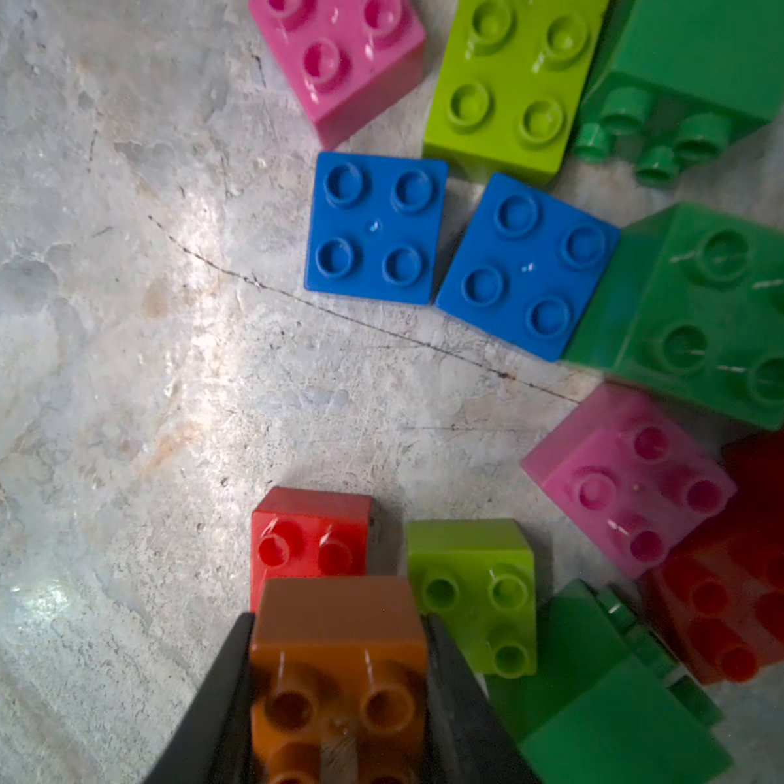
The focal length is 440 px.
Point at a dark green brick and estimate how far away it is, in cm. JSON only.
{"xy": [620, 720], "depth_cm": 10.0}
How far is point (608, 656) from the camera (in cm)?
10.3
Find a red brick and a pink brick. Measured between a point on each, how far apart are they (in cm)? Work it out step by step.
Red brick: pixel (310, 537), depth ≈ 11.7 cm
Pink brick: pixel (626, 475), depth ≈ 10.6 cm
Difference across the image ≈ 7.8 cm
Depth difference = 11.7 - 10.6 = 1.1 cm
Distance = sqrt(difference across the image^2 + depth difference^2) = sqrt(7.8^2 + 1.1^2) = 7.9 cm
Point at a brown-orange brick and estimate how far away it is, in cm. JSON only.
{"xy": [339, 651], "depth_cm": 7.6}
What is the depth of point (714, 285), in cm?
7.9
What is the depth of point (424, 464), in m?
0.13
